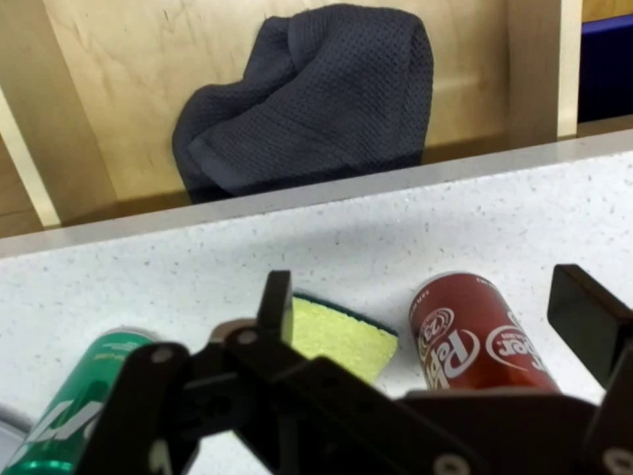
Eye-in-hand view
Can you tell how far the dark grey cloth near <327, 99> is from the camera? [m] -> 0.343m
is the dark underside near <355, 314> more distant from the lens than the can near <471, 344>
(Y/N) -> Y
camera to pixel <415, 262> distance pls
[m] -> 0.284m
